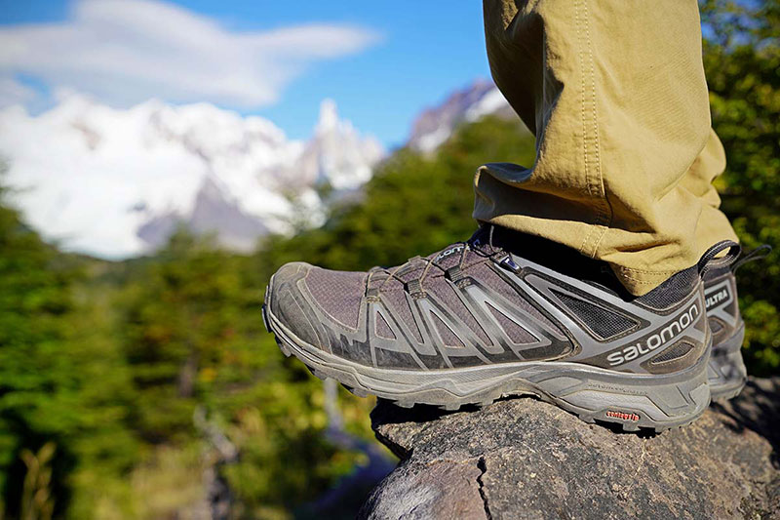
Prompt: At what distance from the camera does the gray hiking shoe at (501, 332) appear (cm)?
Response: 46.3 centimetres

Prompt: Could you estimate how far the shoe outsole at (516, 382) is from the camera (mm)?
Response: 467 millimetres

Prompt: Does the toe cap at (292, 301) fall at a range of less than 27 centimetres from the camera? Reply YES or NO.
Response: NO

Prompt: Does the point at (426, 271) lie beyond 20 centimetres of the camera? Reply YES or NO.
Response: YES

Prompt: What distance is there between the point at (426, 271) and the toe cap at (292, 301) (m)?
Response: 0.094 metres

